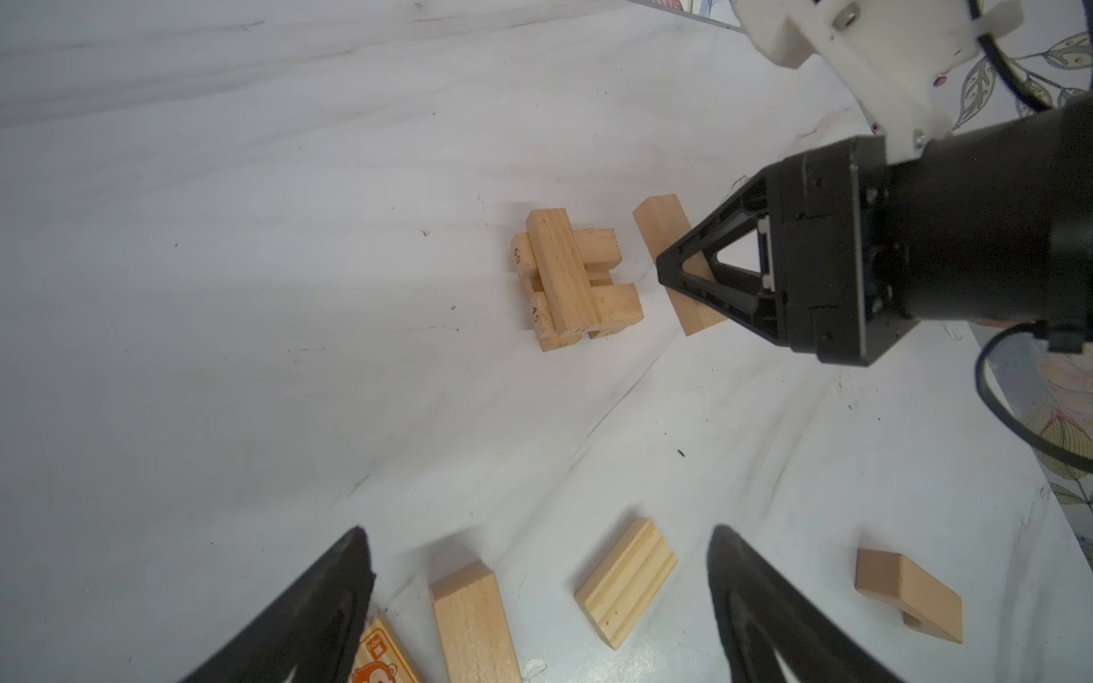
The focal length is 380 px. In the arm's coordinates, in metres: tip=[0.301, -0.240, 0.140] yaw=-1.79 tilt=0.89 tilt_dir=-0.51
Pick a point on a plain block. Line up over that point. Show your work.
Plain block: at (473, 621)
Spot straight below the gripper: (457, 520)
Error right in the picture ≈ 0.005 m
Error up in the picture ≈ -0.038 m
Picture right, in the arm's axes = (cos(yaw), sin(yaw)) = (cos(-1.79), sin(-1.79)) = (-0.217, -0.976)
Picture up, in the arm's axes = (-sin(yaw), cos(yaw)) = (0.976, -0.217)
Move = error right × picture right + error up × picture up = 0.005 × (-0.217, -0.976) + (-0.038) × (0.976, -0.217) = (-0.038, 0.003) m
New position = tip + move = (0.301, -0.240) + (-0.038, 0.003) = (0.263, -0.237) m
Distance to move = √((-0.038)² + 0.003²) = 0.038 m
Lined up before moving (within 0.02 m)? 0.038 ≥ 0.02, so no
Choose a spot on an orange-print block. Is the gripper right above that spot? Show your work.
Orange-print block: at (379, 656)
Spot straight below the gripper: (457, 520)
Error right in the picture ≈ -0.033 m
Error up in the picture ≈ -0.049 m
Picture right, in the arm's axes = (cos(yaw), sin(yaw)) = (cos(-1.79), sin(-1.79)) = (-0.217, -0.976)
Picture up, in the arm's axes = (-sin(yaw), cos(yaw)) = (0.976, -0.217)
Move = error right × picture right + error up × picture up = -0.033 × (-0.217, -0.976) + (-0.049) × (0.976, -0.217) = (-0.041, 0.043) m
New position = tip + move = (0.301, -0.240) + (-0.041, 0.043) = (0.260, -0.197) m
Distance to move = √((-0.041)² + 0.043²) = 0.059 m
Lined up (within 0.02 m)? 0.059 ≥ 0.02, so no
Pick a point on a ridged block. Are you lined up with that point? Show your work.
Ridged block: at (627, 582)
Spot straight below the gripper: (457, 520)
Error right in the picture ≈ 0.094 m
Error up in the picture ≈ -0.032 m
Picture right, in the arm's axes = (cos(yaw), sin(yaw)) = (cos(-1.79), sin(-1.79)) = (-0.217, -0.976)
Picture up, in the arm's axes = (-sin(yaw), cos(yaw)) = (0.976, -0.217)
Move = error right × picture right + error up × picture up = 0.094 × (-0.217, -0.976) + (-0.032) × (0.976, -0.217) = (-0.052, -0.085) m
New position = tip + move = (0.301, -0.240) + (-0.052, -0.085) = (0.249, -0.325) m
Distance to move = √((-0.052)² + (-0.085)²) = 0.100 m
Lined up (within 0.02 m)? 0.100 ≥ 0.02, so no
